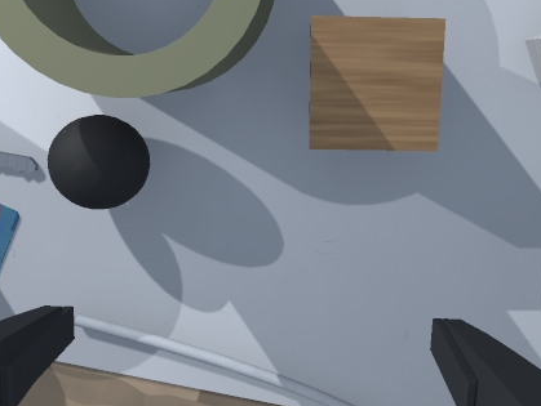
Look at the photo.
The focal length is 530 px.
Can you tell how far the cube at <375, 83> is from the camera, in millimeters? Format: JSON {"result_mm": 186}
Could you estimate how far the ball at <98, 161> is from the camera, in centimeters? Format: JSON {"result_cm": 21}
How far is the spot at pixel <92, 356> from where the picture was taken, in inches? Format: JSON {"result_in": 11}
